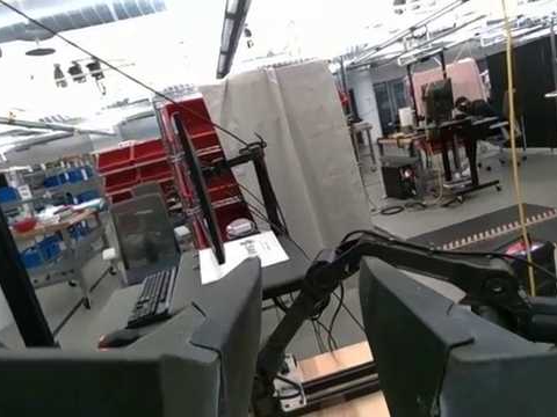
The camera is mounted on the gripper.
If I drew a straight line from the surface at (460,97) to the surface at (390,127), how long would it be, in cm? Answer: 107.3 centimeters
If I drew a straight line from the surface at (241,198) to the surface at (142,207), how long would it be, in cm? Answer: 165.6 centimeters
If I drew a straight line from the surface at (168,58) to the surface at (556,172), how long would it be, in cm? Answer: 514.4 centimeters
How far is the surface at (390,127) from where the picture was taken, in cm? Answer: 579.8 centimeters
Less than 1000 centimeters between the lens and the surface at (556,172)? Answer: yes
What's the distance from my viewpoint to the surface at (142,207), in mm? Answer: 3439 millimeters
